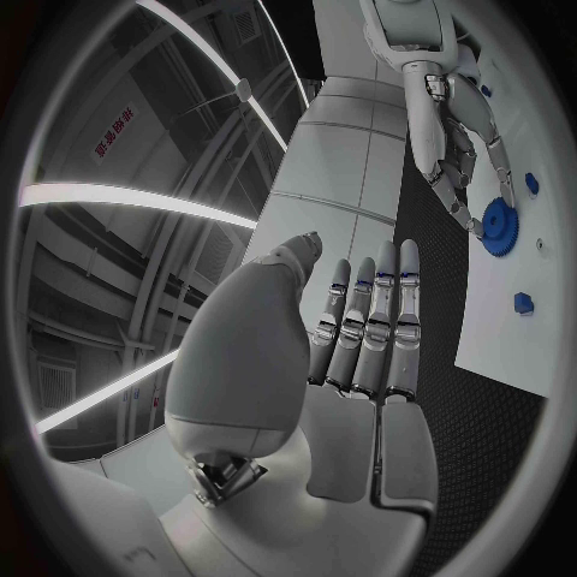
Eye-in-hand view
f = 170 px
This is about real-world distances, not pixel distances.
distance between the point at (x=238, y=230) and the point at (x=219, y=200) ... 77 centimetres
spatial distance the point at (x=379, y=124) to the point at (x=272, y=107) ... 204 centimetres
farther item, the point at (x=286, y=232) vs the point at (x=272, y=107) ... the point at (x=272, y=107)
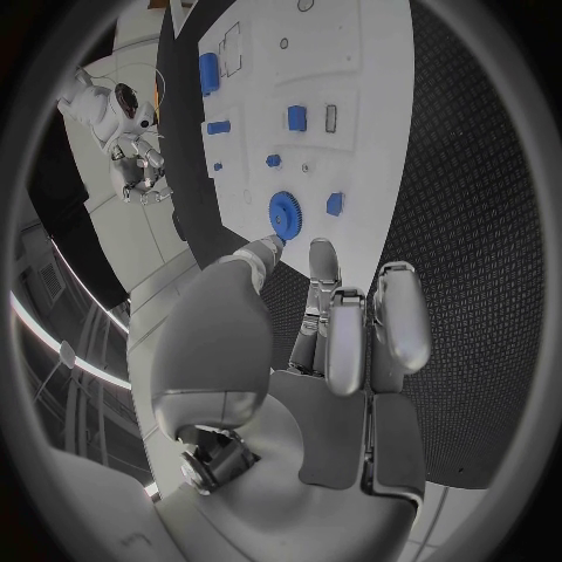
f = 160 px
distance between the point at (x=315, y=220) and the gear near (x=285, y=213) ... 4 centimetres
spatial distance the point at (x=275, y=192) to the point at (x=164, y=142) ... 89 centimetres
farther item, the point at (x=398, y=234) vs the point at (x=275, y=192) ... the point at (x=275, y=192)
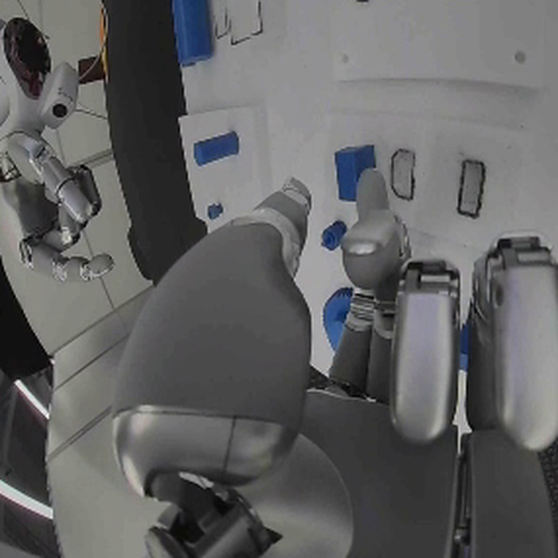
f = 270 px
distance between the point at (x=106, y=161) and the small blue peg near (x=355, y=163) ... 165 centimetres
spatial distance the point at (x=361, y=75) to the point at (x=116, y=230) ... 183 centimetres
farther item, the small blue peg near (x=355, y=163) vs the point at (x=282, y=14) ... the point at (x=282, y=14)
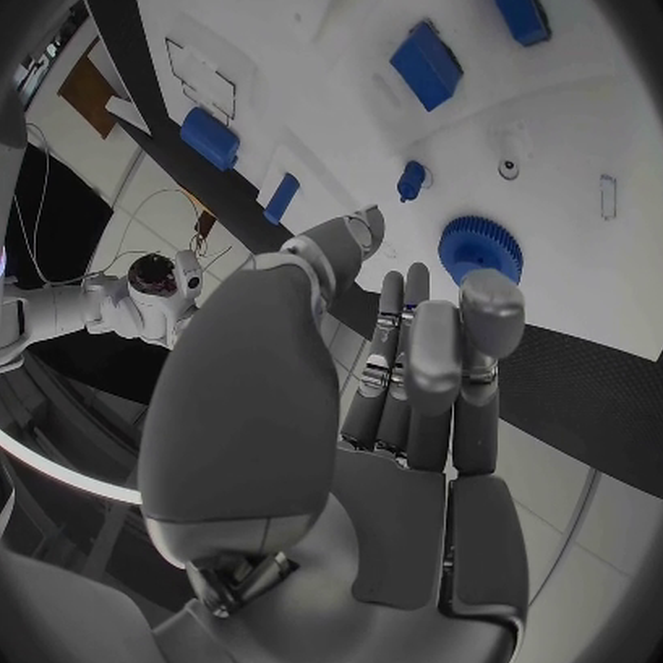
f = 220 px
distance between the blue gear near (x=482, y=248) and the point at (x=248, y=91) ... 19 centimetres
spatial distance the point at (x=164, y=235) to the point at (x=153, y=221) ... 10 centimetres
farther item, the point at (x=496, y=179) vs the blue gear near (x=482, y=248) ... the blue gear near (x=482, y=248)
